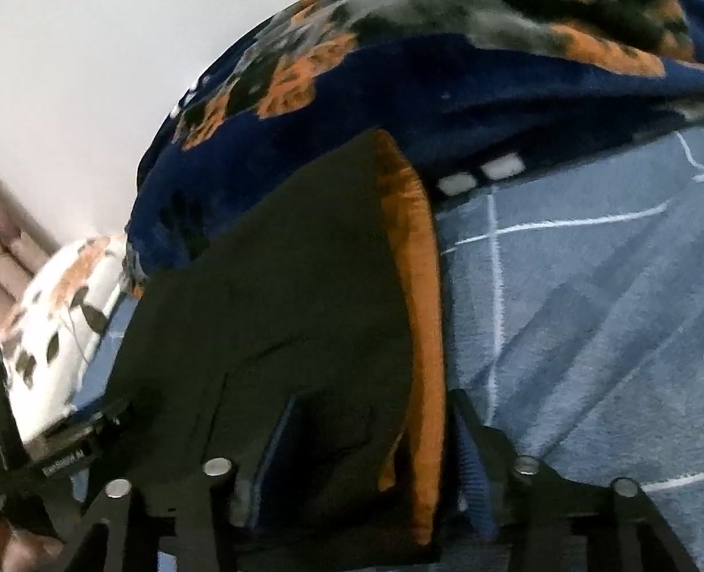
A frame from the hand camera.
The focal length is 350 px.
Estimate the distance from the camera to pixel (290,50). (in centimetres) Leave out the unit.
19.9
Which one is deeper in the image, the pants at pixel (284,320) or pixel (95,230)?
pixel (95,230)
Of the two, pixel (510,490) and pixel (521,46), which is closest to the camera?
pixel (510,490)
Quick one: depth of pixel (448,340)? (in centimetres) Leave out the unit.
13.1
How far from the camera would you say pixel (375,207) is? (in centimetres) Leave out the unit.
13.8
What depth would a depth sensor at the camera report for pixel (385,83)? (in centimetres) Leave out the unit.
15.7
